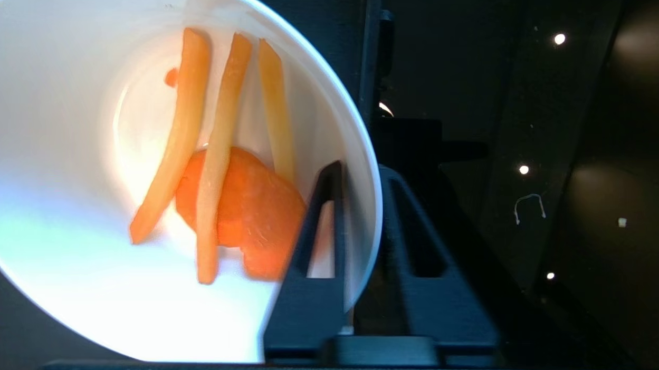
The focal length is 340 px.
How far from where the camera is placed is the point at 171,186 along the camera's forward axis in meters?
0.143

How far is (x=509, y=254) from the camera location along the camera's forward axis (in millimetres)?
163

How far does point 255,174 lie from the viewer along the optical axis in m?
0.141

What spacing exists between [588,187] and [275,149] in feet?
0.465

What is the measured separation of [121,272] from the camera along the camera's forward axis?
13.2cm

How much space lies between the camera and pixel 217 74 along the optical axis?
0.448 feet

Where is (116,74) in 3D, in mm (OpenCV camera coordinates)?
(-84, -43, 134)

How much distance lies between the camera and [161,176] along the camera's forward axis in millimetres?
141

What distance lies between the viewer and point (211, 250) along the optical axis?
0.475ft

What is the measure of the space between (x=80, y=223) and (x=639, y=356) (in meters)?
0.260

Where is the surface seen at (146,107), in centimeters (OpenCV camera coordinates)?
(-7.7, -3.2, 14.3)

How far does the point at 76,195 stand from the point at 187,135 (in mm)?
48

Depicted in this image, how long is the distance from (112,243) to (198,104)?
0.214 ft

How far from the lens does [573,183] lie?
153mm

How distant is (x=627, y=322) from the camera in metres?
0.160

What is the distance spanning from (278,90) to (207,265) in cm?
7.9

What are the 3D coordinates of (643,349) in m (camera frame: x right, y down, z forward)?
(0.153, 0.081, 0.163)

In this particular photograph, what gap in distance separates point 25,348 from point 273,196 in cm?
17.2
